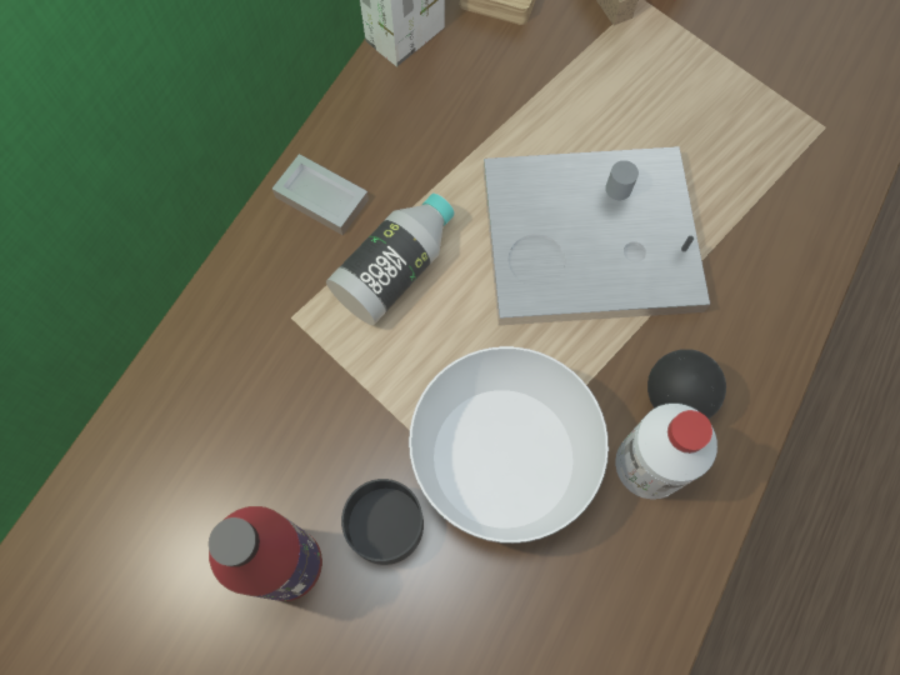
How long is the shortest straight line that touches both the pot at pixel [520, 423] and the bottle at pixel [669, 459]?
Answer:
0.8 inches
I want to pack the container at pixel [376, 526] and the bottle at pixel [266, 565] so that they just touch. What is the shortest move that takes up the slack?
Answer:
1.0 inches
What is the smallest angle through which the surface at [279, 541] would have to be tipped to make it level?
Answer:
64°
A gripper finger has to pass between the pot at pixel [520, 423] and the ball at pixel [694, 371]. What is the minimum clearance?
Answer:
2.3 inches
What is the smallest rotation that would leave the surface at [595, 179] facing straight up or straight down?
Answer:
0°
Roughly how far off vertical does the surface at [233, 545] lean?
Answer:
90°
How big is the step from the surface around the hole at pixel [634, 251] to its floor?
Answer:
0.3 inches
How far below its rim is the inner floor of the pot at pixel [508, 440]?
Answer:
2.6 inches
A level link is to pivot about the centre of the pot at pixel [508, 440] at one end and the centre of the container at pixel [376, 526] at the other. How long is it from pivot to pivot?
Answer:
4.7 inches
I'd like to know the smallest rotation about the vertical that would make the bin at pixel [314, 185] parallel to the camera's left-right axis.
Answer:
31°
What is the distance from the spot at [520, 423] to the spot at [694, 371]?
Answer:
6.2 inches
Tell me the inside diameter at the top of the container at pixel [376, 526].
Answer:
2.5 inches
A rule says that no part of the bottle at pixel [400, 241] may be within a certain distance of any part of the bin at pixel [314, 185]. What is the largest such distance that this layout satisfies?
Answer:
1.5 inches
